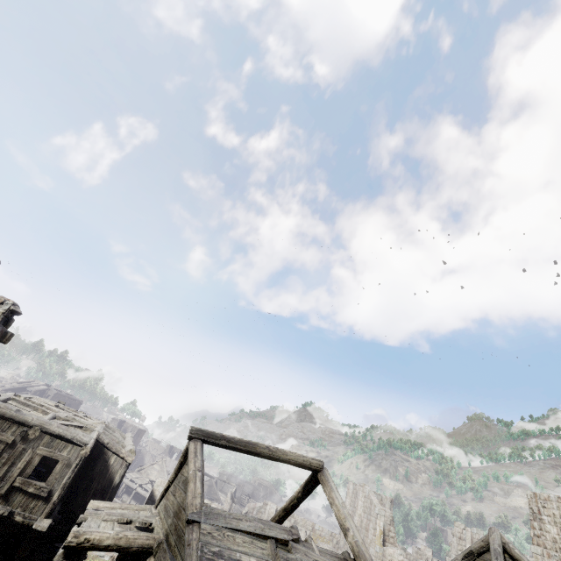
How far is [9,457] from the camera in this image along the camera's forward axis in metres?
11.7

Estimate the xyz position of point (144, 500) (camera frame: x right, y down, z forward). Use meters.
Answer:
(-20.04, 32.29, 41.25)

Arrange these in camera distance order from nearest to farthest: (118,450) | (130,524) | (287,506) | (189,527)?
(189,527), (130,524), (287,506), (118,450)

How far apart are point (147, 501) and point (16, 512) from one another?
12298 mm

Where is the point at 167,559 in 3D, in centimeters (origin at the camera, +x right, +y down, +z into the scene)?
(-261, 648, 651)

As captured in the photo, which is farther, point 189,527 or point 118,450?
point 118,450

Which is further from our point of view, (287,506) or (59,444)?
(59,444)

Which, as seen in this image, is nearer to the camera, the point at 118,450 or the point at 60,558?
the point at 60,558

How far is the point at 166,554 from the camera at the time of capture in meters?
6.84

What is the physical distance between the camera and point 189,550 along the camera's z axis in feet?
18.8

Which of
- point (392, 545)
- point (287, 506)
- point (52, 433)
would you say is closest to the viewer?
point (287, 506)

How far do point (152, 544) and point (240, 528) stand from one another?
3.40 metres

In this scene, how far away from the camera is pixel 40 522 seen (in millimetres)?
11094

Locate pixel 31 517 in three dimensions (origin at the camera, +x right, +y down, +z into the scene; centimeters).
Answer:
(-1001, 952, 1126)

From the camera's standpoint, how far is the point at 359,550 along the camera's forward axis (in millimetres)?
7461

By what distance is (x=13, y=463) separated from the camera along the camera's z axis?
1168 centimetres

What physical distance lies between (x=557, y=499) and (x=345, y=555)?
19055mm

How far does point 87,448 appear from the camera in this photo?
12875mm

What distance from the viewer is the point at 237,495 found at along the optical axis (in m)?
67.1

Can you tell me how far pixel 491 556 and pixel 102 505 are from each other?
51.6 ft

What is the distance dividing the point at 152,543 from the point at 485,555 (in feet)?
47.2

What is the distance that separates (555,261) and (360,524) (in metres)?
64.8

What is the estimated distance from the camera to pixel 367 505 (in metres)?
32.1
